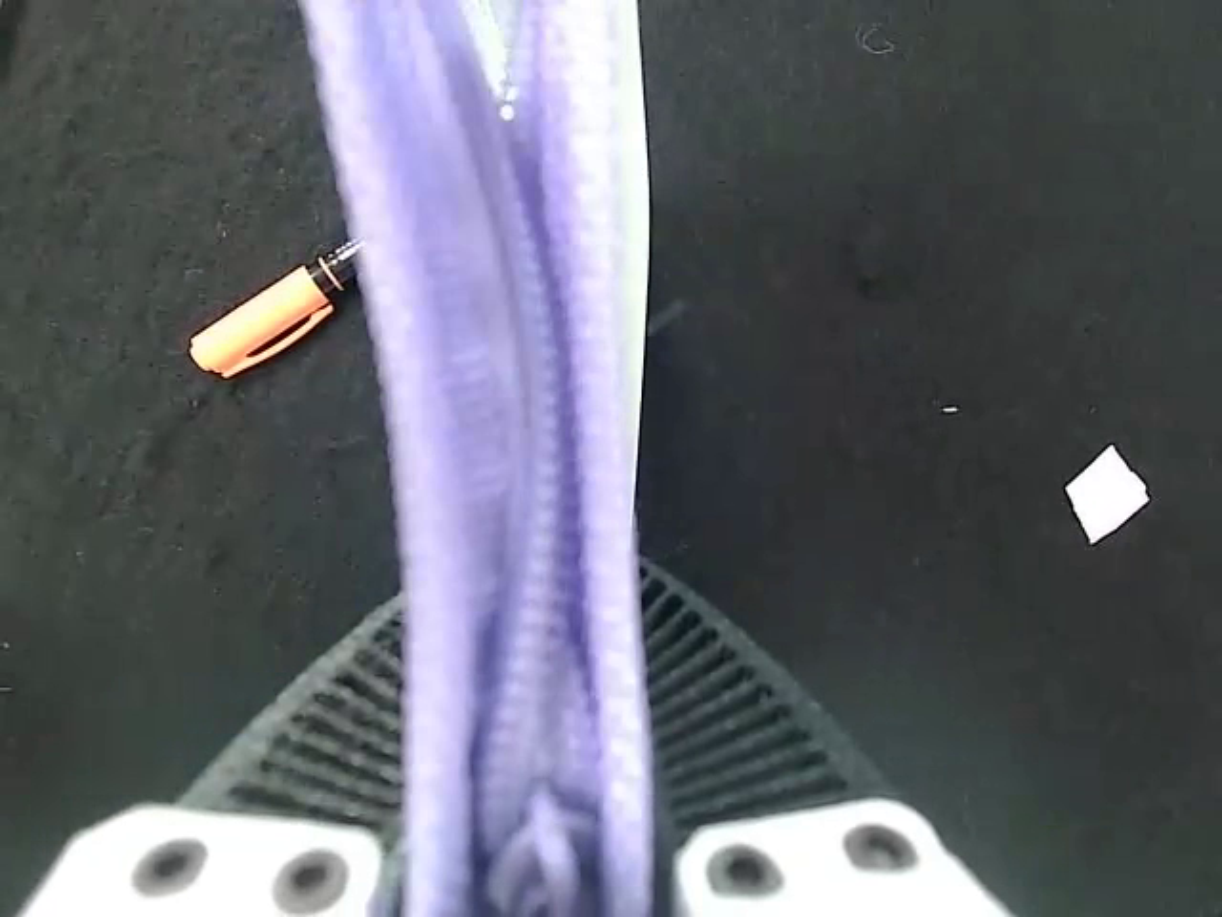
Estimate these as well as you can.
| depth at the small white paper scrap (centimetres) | 26.2 |
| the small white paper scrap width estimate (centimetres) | 2.3 |
